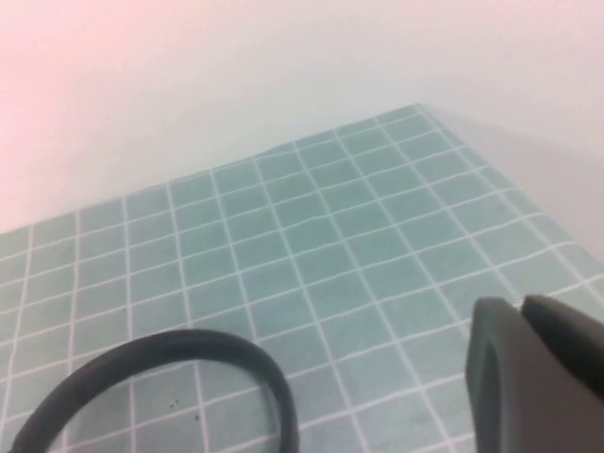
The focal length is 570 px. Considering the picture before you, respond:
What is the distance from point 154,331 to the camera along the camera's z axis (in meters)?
0.470

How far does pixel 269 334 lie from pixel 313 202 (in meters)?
0.171

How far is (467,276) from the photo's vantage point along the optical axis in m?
0.454

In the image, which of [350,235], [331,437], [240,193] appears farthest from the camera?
[240,193]

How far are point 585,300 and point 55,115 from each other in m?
0.500

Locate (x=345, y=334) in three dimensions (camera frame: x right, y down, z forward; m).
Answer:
(0.039, 0.077, 0.430)

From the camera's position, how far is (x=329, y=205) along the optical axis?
1.839 ft

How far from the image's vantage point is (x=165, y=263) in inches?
21.12

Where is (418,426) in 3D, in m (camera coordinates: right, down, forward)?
(0.078, 0.122, 0.362)

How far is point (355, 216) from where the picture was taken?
0.540 m

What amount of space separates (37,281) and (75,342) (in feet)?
0.352

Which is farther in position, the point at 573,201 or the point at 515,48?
the point at 573,201

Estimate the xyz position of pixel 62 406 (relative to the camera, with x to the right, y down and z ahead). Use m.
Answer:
(-0.162, 0.121, 0.402)

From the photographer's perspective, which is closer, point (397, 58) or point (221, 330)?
point (221, 330)

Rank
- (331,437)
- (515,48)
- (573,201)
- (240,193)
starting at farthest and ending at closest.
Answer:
(573,201), (515,48), (240,193), (331,437)

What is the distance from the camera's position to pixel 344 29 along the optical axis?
1.974 ft

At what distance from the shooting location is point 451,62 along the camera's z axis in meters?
0.661

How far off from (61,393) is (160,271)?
15.4 cm

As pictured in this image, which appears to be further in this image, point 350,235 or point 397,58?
point 397,58

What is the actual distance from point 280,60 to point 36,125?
255mm

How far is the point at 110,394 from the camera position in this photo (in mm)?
428

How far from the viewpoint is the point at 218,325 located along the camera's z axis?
463mm

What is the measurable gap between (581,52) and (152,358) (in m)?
0.617
